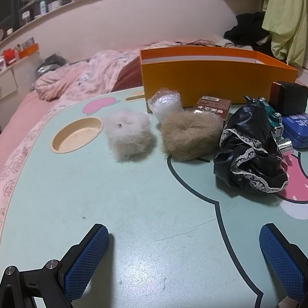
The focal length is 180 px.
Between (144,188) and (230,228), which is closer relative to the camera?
(230,228)

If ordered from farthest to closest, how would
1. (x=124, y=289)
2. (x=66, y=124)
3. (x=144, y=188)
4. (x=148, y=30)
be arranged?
(x=148, y=30)
(x=66, y=124)
(x=144, y=188)
(x=124, y=289)

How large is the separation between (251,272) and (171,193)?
81mm

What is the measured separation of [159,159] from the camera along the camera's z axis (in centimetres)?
16.2

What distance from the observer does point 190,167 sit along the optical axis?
15.0 centimetres

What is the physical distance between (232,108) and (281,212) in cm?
16.0

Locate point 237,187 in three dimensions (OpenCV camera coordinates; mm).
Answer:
(65, 26, 127)

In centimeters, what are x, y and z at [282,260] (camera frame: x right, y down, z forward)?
(6.2, 5.2, 5.9)

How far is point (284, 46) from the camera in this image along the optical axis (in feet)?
2.378

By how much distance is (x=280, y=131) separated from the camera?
152 mm

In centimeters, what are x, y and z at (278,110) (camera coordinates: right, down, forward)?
(13.9, -5.5, 16.5)

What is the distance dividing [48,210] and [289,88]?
274 millimetres

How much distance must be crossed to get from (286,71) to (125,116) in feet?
0.779

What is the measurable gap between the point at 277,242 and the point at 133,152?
0.444ft

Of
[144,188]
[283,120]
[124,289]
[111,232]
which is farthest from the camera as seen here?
[283,120]

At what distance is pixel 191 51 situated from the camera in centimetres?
28.3

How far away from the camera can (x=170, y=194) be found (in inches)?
5.22

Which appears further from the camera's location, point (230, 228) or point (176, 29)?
point (176, 29)

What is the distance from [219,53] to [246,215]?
0.987 feet

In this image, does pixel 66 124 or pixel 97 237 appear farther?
pixel 66 124

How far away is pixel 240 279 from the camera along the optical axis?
3.00 inches

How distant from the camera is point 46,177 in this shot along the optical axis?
16.8cm

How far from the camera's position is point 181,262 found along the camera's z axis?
0.304ft
